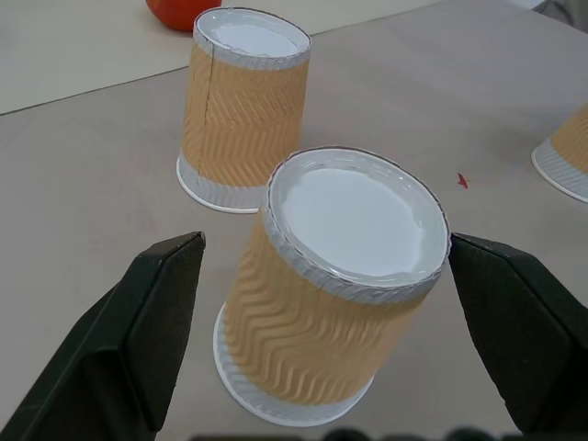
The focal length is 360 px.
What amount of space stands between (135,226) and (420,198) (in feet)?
0.464

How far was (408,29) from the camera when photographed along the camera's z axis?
0.461m

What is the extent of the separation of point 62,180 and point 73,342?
16.6 cm

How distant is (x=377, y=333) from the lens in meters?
0.101

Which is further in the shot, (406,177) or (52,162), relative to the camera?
(52,162)

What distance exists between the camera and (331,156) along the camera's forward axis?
11.6 centimetres

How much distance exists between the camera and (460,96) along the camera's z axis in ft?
1.183

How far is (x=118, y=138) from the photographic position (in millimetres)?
224

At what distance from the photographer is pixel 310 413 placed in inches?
5.43

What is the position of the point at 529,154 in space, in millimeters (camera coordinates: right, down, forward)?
(206, -57, 315)

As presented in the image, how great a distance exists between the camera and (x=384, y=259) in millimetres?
95

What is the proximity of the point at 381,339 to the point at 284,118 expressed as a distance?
0.115 m

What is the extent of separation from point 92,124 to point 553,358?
0.253 meters

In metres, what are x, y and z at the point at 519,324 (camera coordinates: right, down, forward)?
(0.044, 0.021, 0.071)

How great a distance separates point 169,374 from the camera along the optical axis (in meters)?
0.075

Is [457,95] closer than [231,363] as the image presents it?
No

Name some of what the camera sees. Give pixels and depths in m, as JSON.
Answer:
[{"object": "cup", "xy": [331, 288], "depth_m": 0.089}]
